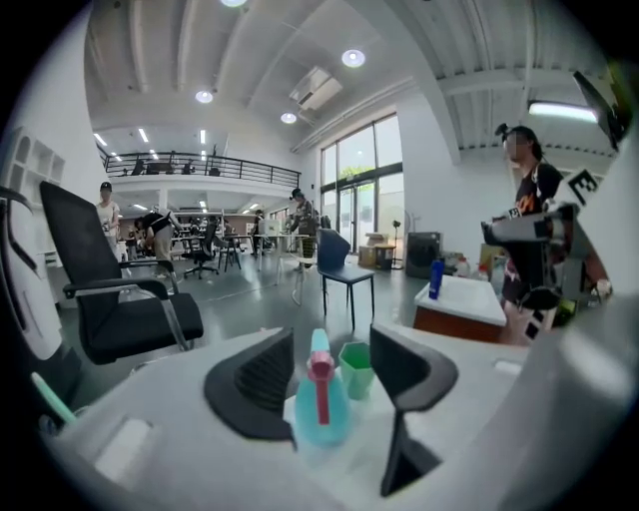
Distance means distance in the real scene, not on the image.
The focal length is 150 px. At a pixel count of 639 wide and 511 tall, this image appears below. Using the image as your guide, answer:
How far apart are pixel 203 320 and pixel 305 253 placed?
63.79 inches

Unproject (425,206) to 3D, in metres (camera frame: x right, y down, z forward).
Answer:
(2.142, -0.985, 2.822)

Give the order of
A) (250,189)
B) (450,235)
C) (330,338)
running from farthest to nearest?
(250,189) → (450,235) → (330,338)

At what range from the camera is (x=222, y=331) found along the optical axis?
0.97 m

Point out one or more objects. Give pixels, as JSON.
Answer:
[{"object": "green cup", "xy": [353, 367]}, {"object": "spray bottle", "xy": [321, 404]}]

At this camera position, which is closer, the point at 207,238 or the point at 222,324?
the point at 222,324

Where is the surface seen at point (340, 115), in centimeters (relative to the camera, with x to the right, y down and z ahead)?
(44.3, -407.7, 356.0)

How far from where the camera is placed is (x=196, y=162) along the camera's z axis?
3.68 metres

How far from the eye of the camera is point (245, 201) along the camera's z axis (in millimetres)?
5633

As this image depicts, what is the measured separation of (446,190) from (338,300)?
3024mm

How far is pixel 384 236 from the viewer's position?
3.62m

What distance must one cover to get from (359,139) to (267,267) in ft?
15.40

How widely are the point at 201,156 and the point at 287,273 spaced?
495.5cm

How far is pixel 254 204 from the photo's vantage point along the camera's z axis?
6123 mm

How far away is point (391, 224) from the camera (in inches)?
146.55

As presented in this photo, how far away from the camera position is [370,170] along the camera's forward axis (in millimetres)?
3920

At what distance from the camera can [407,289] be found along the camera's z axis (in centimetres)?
194.1

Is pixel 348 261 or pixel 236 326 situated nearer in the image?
pixel 236 326
